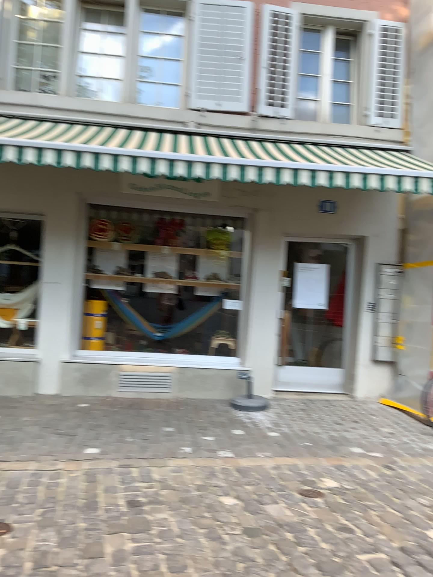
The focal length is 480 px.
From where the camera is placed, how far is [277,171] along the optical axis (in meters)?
4.60

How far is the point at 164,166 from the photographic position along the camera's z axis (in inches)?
179

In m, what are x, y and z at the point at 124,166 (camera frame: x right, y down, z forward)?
(-0.85, -1.08, 4.48)

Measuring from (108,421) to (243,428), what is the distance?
1.35 metres

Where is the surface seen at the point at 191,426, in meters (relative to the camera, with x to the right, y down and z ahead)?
(-0.24, 1.44, 4.81)

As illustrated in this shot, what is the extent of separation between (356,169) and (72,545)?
394 centimetres

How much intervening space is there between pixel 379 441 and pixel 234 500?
6.35 ft

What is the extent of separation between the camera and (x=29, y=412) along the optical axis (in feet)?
16.3

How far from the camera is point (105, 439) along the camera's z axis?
428 centimetres

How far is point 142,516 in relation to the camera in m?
2.90

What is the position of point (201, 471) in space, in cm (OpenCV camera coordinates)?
(-11, 143, 364)

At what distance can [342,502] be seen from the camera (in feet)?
10.5

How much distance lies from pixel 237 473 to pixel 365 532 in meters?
1.08

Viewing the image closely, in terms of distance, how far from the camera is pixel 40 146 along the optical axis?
4.42 m

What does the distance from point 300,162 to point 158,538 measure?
3546mm

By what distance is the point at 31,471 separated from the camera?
356 cm

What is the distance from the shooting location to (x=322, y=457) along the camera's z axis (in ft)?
13.3
